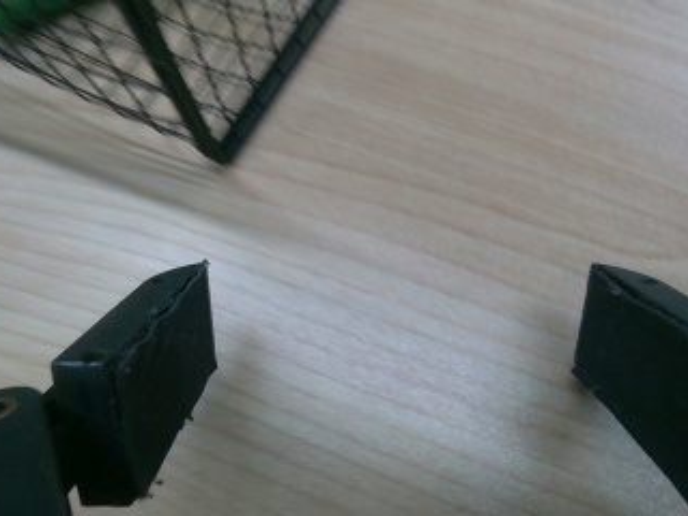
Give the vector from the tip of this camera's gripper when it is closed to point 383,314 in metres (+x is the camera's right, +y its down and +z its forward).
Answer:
(-0.002, 0.005, 0.000)

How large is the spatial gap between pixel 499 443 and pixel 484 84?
0.327 ft

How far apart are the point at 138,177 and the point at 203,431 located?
0.072 m

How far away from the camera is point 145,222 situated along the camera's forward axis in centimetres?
12.6

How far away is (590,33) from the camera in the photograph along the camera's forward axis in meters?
0.143

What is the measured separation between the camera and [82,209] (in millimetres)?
129

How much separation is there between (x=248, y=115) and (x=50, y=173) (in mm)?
59

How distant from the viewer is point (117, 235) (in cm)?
12.5

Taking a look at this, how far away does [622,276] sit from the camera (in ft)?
0.265

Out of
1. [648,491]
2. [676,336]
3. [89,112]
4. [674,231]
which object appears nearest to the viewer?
[676,336]

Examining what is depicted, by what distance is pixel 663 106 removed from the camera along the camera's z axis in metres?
0.131

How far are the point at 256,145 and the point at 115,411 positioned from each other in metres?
0.090

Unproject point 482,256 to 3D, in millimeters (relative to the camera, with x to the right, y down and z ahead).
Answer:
(35, 0, 116)

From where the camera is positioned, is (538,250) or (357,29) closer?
(538,250)

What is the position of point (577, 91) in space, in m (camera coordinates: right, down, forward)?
(0.069, -0.049, 0.135)

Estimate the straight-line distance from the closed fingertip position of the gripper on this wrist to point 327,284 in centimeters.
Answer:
1.6

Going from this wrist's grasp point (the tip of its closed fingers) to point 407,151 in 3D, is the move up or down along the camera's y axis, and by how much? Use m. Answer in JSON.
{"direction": "up", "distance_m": 0.038}

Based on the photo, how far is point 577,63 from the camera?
0.139 m

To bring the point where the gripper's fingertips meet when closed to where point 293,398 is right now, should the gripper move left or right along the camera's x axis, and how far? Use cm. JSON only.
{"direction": "left", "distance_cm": 2.3}

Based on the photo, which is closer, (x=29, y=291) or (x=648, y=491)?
(x=648, y=491)

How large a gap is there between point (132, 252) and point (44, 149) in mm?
47

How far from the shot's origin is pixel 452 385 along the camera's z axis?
10.4 cm

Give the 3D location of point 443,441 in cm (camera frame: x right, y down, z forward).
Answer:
(2.2, 4.0, 10.0)

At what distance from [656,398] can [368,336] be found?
0.058 meters

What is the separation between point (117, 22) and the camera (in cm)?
15.7

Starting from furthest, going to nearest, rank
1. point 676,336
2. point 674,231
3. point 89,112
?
point 89,112
point 674,231
point 676,336

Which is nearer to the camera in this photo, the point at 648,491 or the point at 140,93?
the point at 648,491
